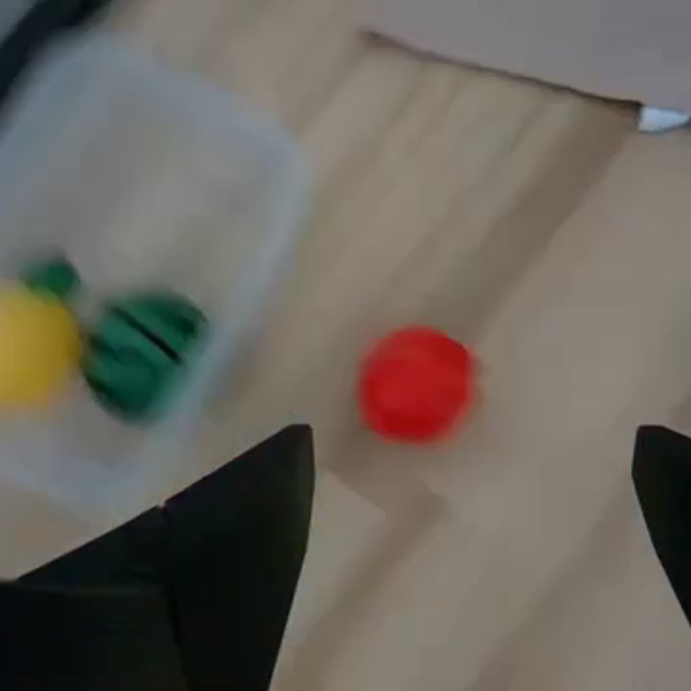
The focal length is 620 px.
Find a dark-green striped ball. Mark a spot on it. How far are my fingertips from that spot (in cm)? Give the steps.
Where the fingertips would meet: at (478, 460), depth: about 11.0 cm
Dark-green striped ball: at (146, 354), depth: about 27.2 cm
Forward = object depth - fingertip depth = 27.2 - 11.0 = 16.2 cm
Right of the fingertips: about -13.0 cm
Down from the fingertips: about -1.8 cm
Total distance = sqrt(forward^2 + right^2 + down^2) = sqrt(16.2^2 + (-13.0)^2 + (-1.8)^2) = 20.8 cm
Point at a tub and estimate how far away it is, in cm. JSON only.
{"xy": [91, 250], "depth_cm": 31.9}
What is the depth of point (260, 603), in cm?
8.0
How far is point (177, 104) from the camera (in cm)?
32.3
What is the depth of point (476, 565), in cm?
32.0
